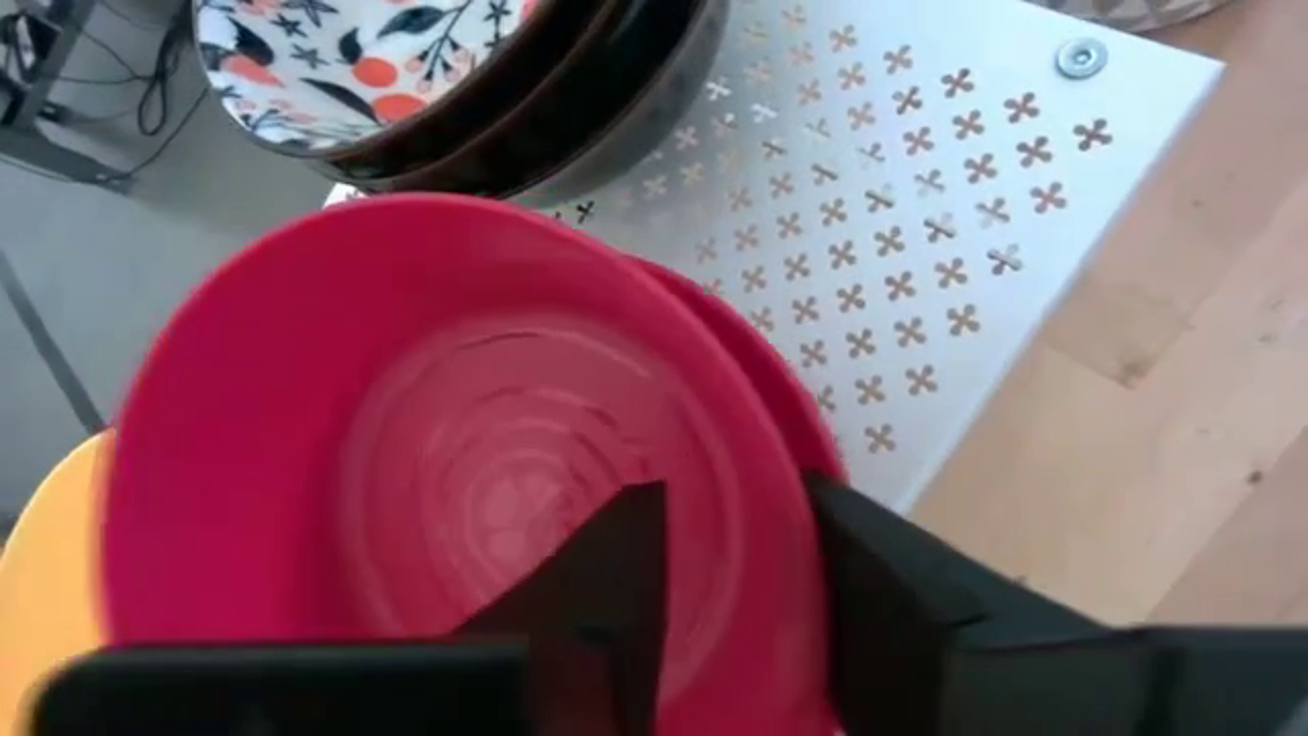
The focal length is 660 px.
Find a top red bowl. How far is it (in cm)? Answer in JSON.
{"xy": [409, 491], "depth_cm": 12.3}
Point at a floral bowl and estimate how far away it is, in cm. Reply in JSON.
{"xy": [350, 60], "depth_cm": 16.2}
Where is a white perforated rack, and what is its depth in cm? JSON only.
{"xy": [922, 244], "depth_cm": 15.0}
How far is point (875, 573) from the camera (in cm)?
7.1
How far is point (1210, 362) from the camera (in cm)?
23.5
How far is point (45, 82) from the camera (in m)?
1.975
